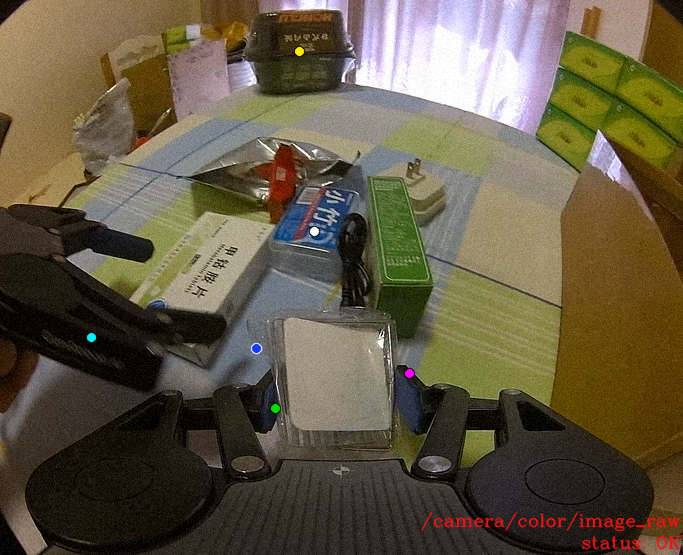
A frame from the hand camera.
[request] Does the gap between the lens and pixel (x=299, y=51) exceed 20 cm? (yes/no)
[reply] Yes
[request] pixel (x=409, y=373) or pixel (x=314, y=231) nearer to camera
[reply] pixel (x=409, y=373)
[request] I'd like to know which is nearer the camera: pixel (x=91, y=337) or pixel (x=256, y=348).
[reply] pixel (x=91, y=337)
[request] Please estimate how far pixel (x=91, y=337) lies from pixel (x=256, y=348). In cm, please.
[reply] 12
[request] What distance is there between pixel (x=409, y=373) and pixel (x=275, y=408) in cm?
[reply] 5
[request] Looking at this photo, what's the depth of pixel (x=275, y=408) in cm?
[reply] 11
